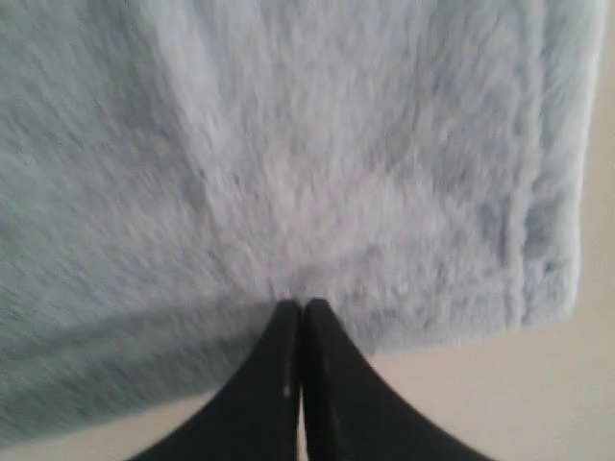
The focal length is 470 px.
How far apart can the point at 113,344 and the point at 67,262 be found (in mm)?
25

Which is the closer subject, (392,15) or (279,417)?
(279,417)

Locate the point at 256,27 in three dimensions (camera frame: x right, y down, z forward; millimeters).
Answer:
(-10, -38, 99)

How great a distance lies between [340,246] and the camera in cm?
12.3

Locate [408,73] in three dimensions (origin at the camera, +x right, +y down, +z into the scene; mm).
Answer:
(24, -31, 109)

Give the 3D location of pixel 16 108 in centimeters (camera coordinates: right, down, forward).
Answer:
(-5.8, -2.0, 9.6)

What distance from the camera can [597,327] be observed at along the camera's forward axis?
0.15 m

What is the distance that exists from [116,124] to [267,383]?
0.06 m

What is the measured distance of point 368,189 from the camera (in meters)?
0.12

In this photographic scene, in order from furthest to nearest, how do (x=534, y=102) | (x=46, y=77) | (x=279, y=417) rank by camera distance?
1. (x=534, y=102)
2. (x=46, y=77)
3. (x=279, y=417)

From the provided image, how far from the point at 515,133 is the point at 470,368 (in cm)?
7.4

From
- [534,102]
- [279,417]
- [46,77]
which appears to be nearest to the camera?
[279,417]

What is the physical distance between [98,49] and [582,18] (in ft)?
0.35

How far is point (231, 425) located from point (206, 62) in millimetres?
70

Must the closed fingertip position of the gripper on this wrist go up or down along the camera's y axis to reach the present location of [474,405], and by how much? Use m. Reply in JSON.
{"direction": "down", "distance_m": 0.031}

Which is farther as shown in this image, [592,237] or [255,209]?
[592,237]

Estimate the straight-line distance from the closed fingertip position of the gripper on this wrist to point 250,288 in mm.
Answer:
18

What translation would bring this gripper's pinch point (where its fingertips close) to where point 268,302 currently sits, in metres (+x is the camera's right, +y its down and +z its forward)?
(-0.009, -0.008, 0.004)

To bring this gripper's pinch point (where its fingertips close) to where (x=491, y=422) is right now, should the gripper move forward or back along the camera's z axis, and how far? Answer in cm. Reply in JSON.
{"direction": "forward", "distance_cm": 3.8}

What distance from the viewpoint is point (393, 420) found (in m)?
0.07

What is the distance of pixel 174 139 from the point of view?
0.341ft

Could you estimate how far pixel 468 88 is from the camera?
4.48 inches

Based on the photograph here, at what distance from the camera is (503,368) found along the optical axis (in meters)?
0.15

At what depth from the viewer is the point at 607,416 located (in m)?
0.17

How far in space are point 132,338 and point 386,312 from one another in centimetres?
6.8

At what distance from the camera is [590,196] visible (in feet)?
0.43

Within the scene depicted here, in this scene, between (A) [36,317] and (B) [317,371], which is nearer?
(B) [317,371]
